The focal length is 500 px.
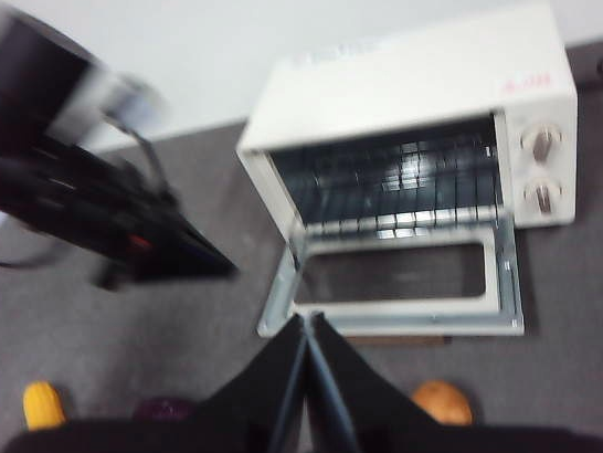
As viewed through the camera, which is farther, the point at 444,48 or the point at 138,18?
the point at 138,18

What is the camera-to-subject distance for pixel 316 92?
60.2cm

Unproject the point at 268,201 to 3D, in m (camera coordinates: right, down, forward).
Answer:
(-0.041, -0.032, 0.631)

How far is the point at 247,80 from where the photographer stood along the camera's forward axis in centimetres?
96.7

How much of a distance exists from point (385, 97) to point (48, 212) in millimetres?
359

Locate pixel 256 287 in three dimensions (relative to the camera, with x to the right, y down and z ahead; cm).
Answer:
(-6.2, 8.5, 69.2)

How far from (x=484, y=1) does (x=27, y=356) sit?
89.6 cm

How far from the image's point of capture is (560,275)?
0.554 meters

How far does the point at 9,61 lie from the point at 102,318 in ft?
1.753

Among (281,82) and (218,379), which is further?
(281,82)

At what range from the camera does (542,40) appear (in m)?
0.522

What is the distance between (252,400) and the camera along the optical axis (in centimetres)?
8.5

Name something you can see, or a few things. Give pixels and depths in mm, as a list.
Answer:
- potato [443, 402]: 450 mm
- oven [424, 118]: 497 mm

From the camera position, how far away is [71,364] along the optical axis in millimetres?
710

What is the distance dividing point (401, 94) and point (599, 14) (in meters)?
0.489

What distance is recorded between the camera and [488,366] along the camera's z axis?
20.12 inches

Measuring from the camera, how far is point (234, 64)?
3.107ft

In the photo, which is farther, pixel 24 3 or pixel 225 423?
pixel 24 3
